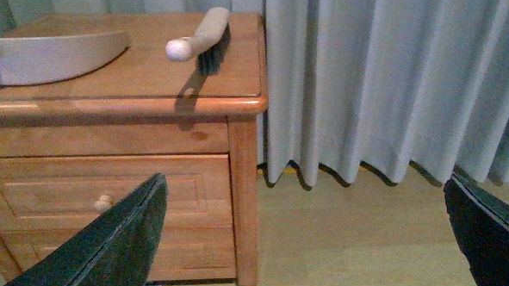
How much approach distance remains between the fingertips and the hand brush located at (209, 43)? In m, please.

0.341 metres

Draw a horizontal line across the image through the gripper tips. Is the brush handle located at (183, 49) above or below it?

above

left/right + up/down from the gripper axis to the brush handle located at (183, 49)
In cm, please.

left: 10.3 centimetres / down: 5.1 centimetres

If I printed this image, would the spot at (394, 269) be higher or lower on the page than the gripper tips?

lower

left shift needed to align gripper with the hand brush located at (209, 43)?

yes

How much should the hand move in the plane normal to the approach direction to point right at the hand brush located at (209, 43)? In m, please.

left: 0.093 metres / down: 0.074 metres

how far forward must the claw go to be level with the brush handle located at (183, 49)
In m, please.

0.256 metres

